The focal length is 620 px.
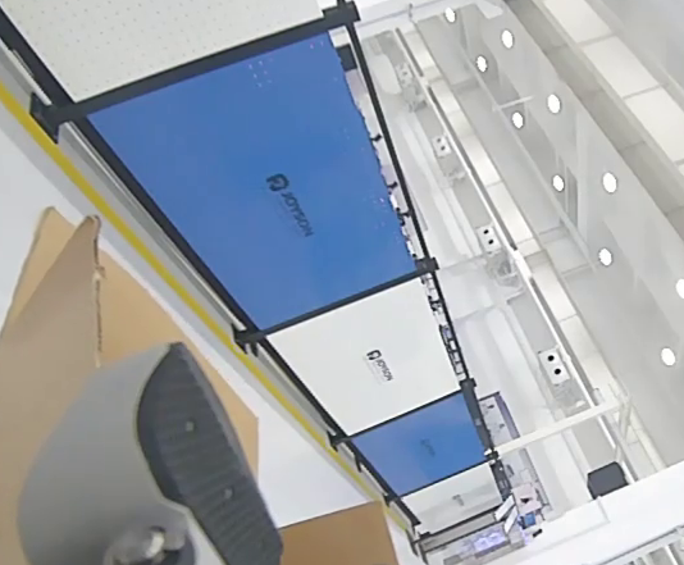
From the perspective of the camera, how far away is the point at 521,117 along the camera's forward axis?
40.414ft

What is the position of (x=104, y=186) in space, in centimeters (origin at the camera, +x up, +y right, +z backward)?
(37.1, -92.3, -279.0)

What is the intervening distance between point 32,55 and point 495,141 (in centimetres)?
1076.5

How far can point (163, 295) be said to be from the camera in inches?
113.45

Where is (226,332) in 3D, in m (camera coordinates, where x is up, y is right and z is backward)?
(-0.264, -0.587, -3.406)

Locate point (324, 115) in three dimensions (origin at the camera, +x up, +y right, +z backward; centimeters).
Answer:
(69.4, -6.3, -276.2)

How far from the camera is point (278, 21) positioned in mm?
2465

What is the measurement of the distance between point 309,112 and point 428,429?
2898 millimetres

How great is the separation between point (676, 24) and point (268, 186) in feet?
31.716

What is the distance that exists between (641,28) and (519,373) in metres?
6.507

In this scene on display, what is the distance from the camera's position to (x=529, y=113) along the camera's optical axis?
1225.3cm

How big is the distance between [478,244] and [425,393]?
701.5 cm

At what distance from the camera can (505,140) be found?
12.226 meters

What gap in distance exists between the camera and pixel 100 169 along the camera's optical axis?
280.3 cm

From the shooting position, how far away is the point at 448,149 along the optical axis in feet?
39.138

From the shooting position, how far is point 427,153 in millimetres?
11962

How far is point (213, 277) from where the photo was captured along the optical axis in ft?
10.722

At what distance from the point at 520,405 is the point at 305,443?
6.712m
